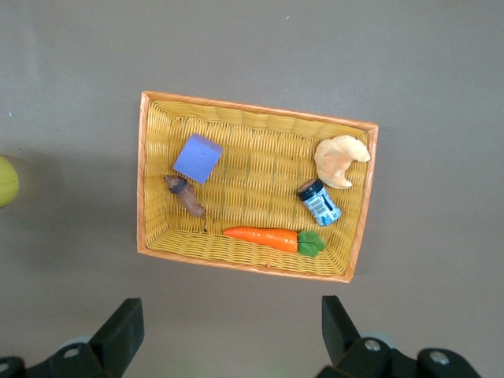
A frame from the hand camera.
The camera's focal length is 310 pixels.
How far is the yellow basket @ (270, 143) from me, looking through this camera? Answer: The camera is 56.1 cm from the yellow basket @ (270, 143).
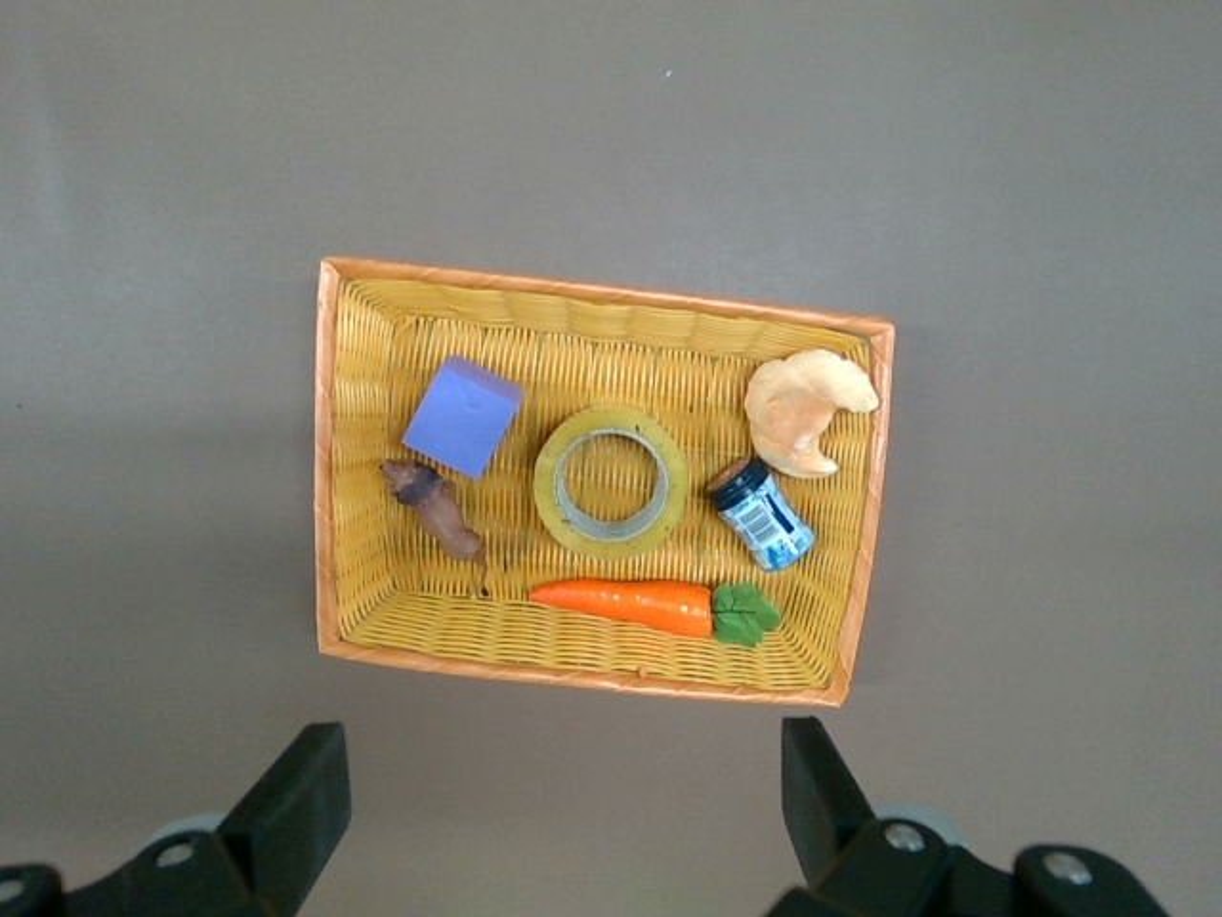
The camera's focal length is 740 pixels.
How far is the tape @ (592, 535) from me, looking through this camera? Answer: The camera is 55.8 cm from the tape @ (592, 535).
